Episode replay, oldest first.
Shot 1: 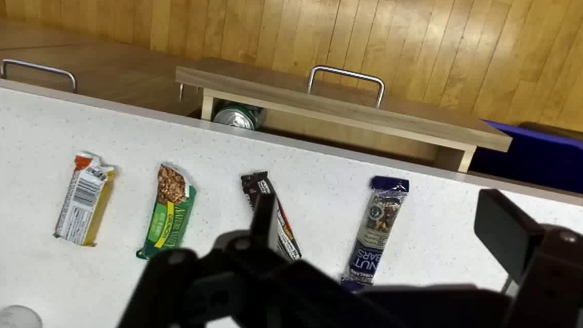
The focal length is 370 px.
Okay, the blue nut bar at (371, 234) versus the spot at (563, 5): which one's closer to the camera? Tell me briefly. the blue nut bar at (371, 234)
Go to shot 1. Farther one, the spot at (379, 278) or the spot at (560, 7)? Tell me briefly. The spot at (560, 7) is more distant.
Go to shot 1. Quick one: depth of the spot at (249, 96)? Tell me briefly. 18 in from the camera.
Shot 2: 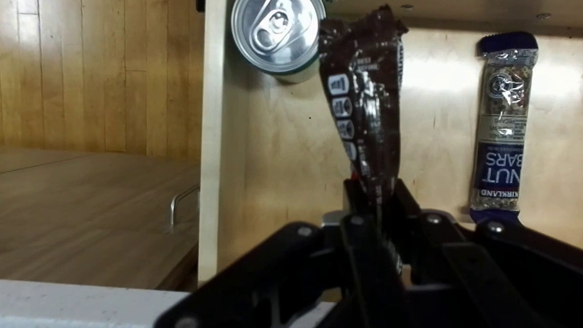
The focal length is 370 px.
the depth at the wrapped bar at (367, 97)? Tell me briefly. That's 5 in.
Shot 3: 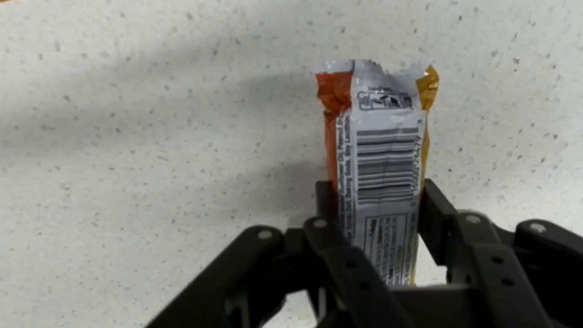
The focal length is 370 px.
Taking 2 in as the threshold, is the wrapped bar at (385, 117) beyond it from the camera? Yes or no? Yes.
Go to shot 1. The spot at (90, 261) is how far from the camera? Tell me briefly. Depth: 20 in.
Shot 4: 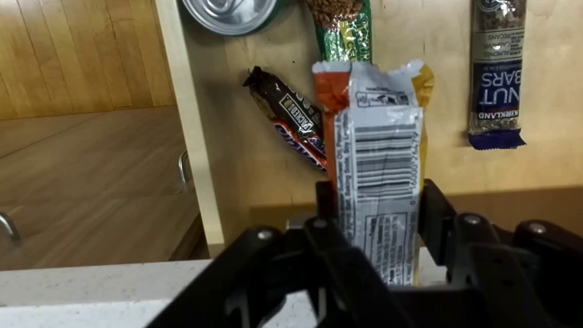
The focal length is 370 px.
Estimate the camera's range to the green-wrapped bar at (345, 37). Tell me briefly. The depth is 11 in.
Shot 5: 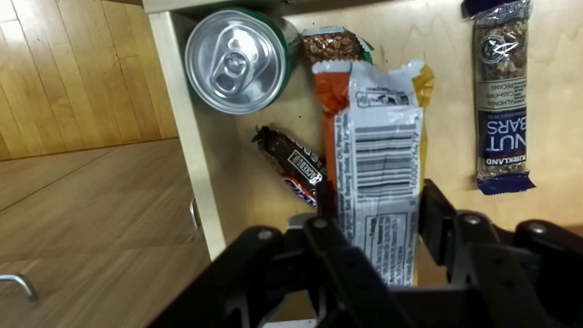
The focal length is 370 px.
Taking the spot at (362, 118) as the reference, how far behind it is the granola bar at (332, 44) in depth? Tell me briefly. Around 5 in deeper.
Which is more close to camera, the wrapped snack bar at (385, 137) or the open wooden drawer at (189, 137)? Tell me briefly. The closer one is the wrapped snack bar.
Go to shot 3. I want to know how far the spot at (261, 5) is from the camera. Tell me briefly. I'd estimate 7 in.
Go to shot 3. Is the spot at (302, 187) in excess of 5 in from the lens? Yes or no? Yes.
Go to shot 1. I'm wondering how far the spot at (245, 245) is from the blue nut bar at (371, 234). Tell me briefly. About 14 in apart.
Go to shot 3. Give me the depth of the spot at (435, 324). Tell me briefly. 3 in.
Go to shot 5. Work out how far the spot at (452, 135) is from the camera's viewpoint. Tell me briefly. About 12 in from the camera.
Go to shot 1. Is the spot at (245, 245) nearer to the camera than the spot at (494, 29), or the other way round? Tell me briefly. The spot at (245, 245) is nearer.
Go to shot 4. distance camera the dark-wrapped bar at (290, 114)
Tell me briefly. Looks like 12 in.
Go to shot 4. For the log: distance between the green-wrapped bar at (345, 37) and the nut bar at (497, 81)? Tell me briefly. It comes to 5 in.
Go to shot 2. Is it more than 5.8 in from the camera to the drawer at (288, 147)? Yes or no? Yes.
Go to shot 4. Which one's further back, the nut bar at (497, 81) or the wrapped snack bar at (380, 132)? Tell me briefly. The nut bar is the farther one.
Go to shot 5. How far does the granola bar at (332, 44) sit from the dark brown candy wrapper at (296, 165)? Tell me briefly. Close to 4 in.
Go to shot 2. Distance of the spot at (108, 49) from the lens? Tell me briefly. About 41 in.
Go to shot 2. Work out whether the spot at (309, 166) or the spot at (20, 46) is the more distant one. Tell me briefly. The spot at (20, 46) sits farther back.
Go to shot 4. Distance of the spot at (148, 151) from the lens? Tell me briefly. Around 24 in.
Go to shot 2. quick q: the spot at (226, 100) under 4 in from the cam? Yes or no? No.
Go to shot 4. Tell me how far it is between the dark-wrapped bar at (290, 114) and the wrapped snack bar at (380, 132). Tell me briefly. Somewhere around 6 in.
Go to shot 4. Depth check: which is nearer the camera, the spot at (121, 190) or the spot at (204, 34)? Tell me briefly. The nearer one is the spot at (204, 34).
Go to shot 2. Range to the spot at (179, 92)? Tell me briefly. Approximately 41 in.
